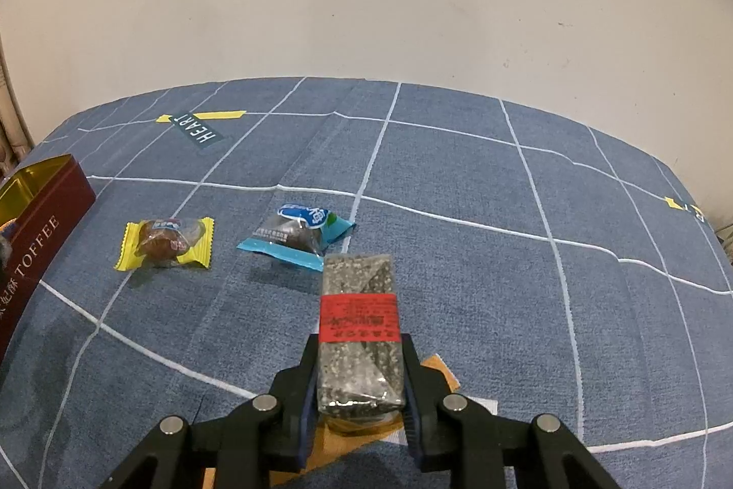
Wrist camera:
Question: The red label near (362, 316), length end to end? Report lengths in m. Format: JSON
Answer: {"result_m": 0.026}

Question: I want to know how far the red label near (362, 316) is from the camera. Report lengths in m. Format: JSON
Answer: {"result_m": 0.102}

